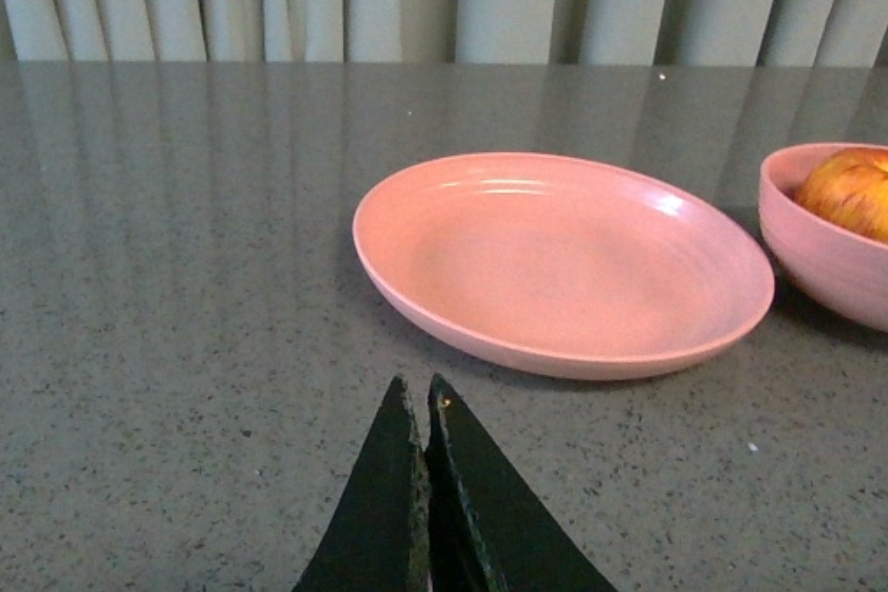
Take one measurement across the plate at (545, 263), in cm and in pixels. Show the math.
Actual span ≈ 18.3 cm
Edge pixels: (354, 225), (768, 308)
Span in pixels = sqrt((768 - 354)^2 + (308 - 225)^2) = 422 px
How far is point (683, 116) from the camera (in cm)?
58.5
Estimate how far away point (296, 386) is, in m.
0.282
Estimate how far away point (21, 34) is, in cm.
70.2
